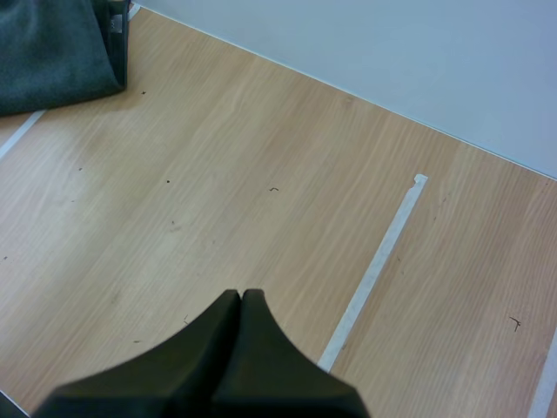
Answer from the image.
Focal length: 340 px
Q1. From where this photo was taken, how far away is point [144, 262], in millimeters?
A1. 345 millimeters

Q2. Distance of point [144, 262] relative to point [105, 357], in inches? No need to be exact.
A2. 4 inches

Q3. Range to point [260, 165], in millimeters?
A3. 374 millimeters

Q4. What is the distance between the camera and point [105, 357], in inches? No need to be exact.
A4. 12 inches

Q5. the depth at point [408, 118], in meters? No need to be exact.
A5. 0.38 meters

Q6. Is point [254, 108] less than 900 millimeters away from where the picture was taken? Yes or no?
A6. Yes

